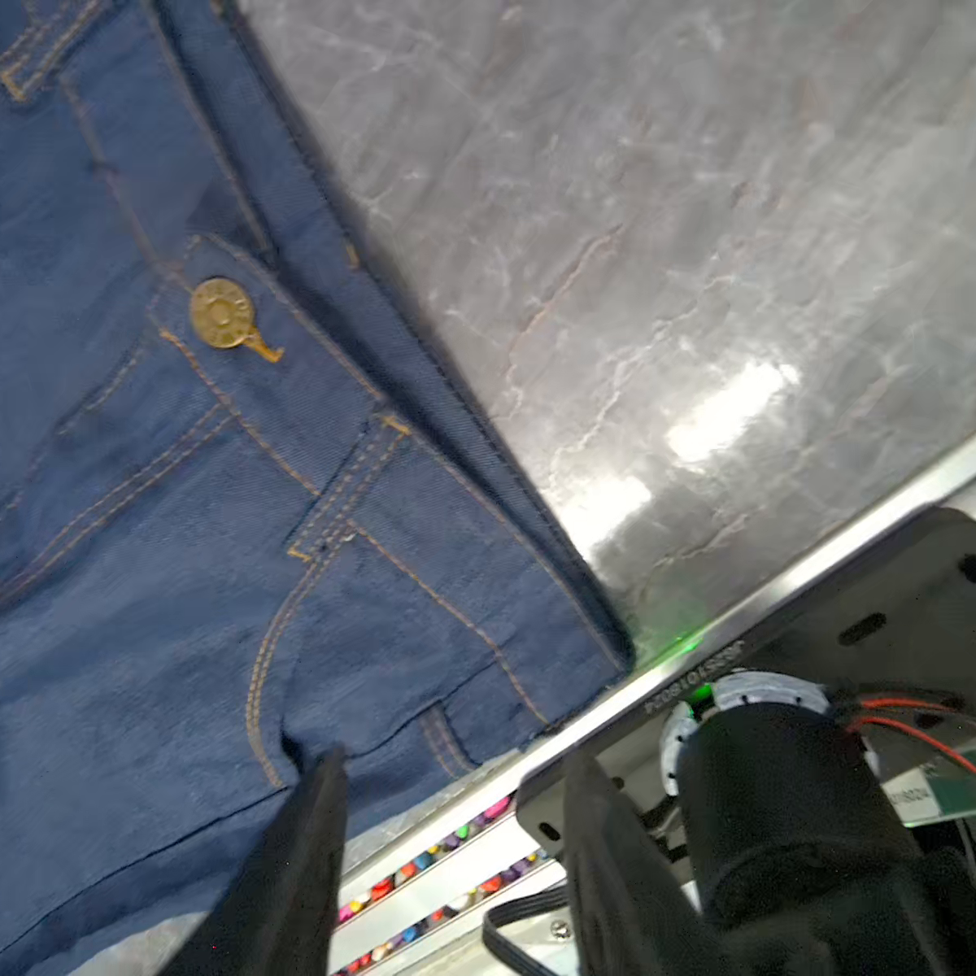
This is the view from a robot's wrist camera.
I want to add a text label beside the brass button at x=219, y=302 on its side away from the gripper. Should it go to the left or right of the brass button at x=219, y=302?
left

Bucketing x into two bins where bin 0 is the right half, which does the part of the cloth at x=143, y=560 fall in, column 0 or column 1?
column 1

